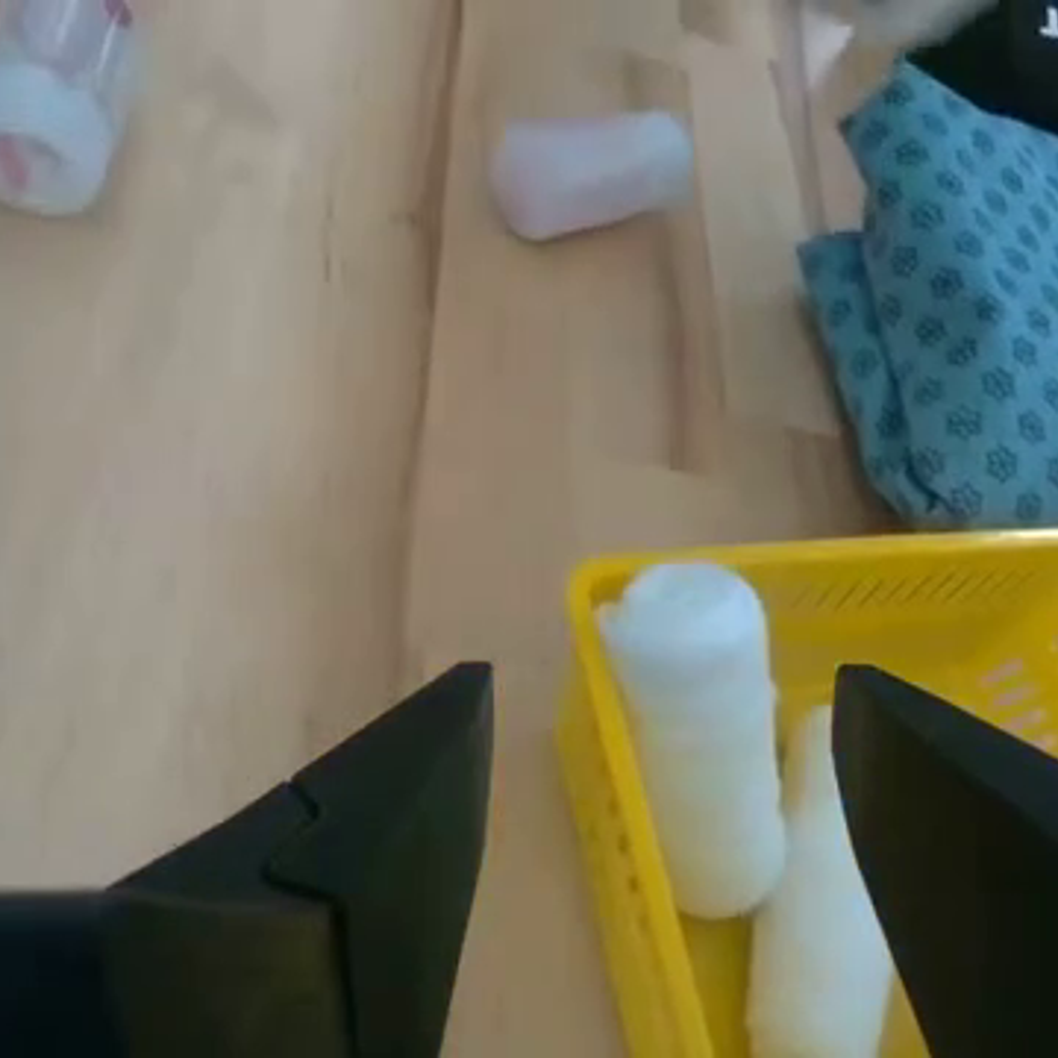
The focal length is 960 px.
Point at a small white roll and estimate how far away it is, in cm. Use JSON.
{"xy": [689, 630], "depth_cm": 17.5}
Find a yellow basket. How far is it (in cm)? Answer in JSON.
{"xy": [1006, 618], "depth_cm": 25.1}
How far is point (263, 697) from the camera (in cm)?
20.4
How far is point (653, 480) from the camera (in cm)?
27.2
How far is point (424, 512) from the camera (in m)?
0.24
